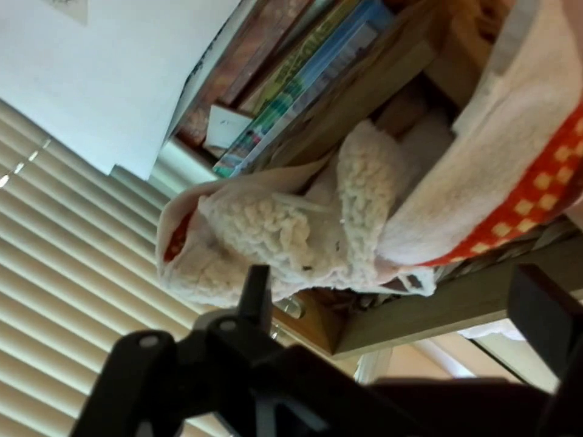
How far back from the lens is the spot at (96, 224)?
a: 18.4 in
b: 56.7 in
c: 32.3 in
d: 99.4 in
a
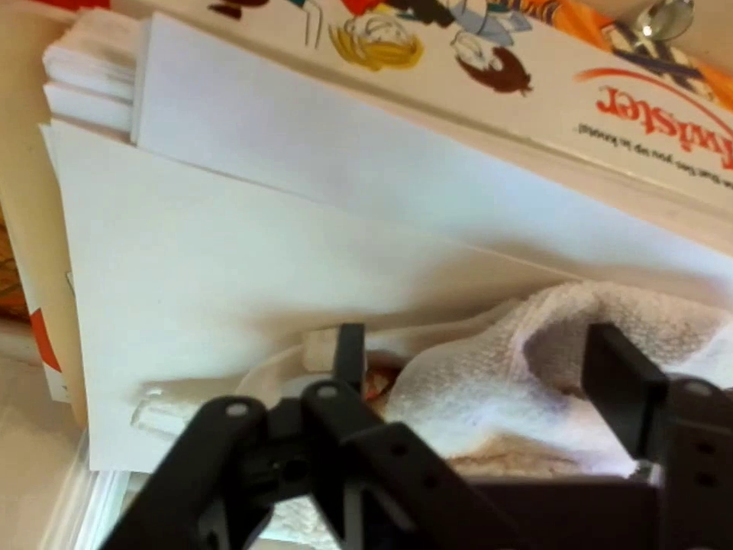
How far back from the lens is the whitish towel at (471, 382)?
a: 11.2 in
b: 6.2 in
b
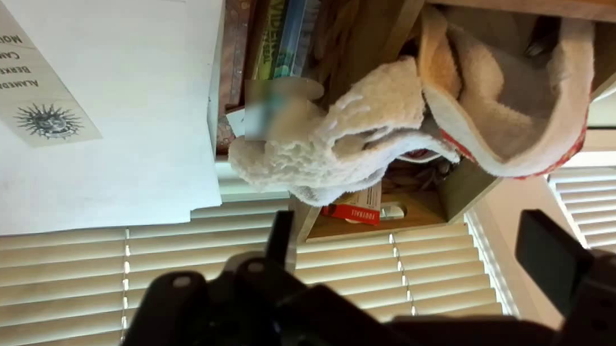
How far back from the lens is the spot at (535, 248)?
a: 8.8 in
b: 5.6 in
b
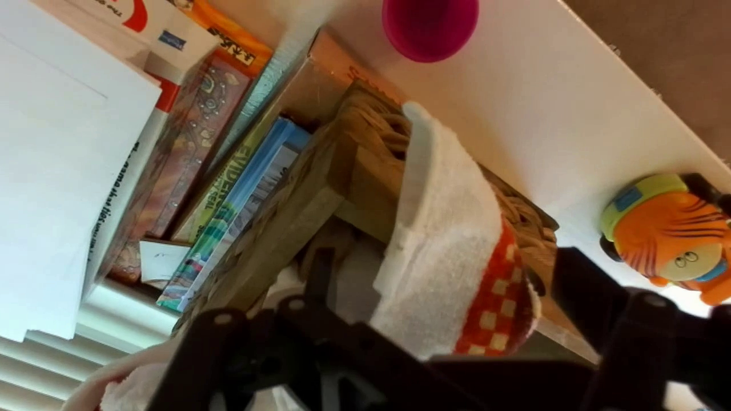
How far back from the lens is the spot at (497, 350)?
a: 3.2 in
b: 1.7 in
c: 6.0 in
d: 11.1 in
c
